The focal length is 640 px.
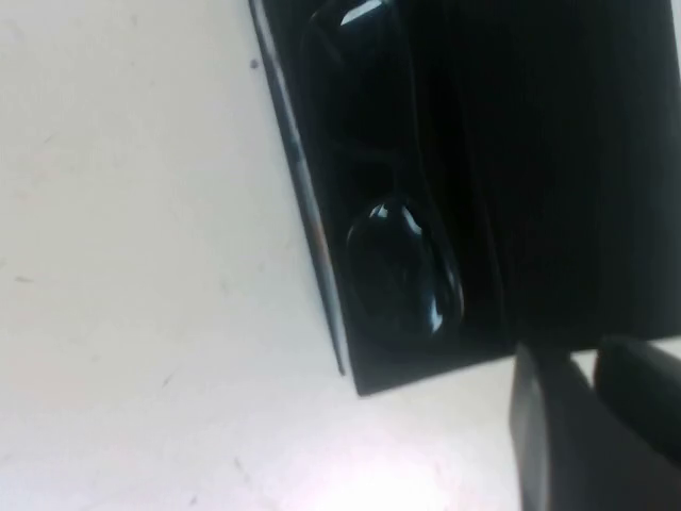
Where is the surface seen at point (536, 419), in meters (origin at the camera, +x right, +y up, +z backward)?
(0.027, -0.020, -0.087)

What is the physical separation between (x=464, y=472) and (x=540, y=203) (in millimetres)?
130

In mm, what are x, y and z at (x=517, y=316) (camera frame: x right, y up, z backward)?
(67, -18, -241)

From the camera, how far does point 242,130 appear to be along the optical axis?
0.254 meters

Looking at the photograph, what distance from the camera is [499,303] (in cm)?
24.2

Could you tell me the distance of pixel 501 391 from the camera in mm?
286

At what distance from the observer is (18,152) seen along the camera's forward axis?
0.809 ft

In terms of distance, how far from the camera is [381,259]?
0.794 ft

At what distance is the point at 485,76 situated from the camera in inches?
9.04

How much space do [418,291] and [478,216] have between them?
35mm

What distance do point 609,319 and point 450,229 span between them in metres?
0.065

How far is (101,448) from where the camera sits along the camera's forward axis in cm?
26.7

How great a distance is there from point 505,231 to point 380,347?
6.4 cm

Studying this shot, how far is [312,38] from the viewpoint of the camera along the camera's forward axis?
226 millimetres

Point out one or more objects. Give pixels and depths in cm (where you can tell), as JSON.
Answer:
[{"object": "glasses", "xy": [399, 267]}, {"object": "case", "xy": [532, 160], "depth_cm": 23.0}]
